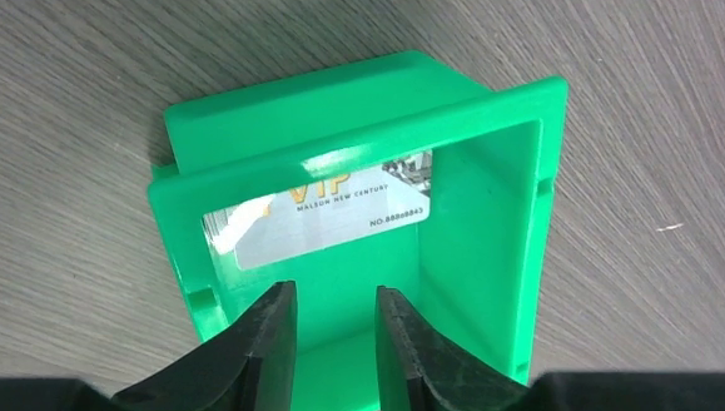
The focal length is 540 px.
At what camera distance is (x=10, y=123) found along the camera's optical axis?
17.3cm

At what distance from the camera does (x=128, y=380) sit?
24.3cm

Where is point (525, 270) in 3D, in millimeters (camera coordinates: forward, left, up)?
(194, -58, -23)

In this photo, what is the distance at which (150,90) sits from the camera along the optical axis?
0.613 ft

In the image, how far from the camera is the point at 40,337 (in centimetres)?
21.4

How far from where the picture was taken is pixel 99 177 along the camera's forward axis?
19.3cm

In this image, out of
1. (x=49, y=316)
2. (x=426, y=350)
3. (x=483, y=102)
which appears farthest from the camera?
(x=49, y=316)

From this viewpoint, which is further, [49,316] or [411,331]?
[49,316]

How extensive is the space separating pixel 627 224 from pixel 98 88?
1.006 feet

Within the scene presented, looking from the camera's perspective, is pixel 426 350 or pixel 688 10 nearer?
pixel 426 350

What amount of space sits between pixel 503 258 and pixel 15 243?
0.590ft

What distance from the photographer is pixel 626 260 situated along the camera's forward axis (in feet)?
1.183

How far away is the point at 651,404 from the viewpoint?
3.3 centimetres

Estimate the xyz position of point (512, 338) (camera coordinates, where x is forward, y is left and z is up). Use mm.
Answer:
(215, -60, -53)

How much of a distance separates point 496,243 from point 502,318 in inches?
1.33

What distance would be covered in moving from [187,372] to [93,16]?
0.443ft

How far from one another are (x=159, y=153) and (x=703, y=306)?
43.8 cm

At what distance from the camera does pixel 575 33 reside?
0.826ft

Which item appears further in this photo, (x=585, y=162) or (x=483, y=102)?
(x=585, y=162)

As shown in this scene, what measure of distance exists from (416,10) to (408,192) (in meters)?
0.072

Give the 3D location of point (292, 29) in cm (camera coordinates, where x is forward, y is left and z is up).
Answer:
(19.7, 2.6, 6.4)

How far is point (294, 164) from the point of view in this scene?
0.137m

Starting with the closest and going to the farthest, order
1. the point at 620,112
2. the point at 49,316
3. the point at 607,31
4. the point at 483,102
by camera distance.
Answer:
1. the point at 483,102
2. the point at 49,316
3. the point at 607,31
4. the point at 620,112
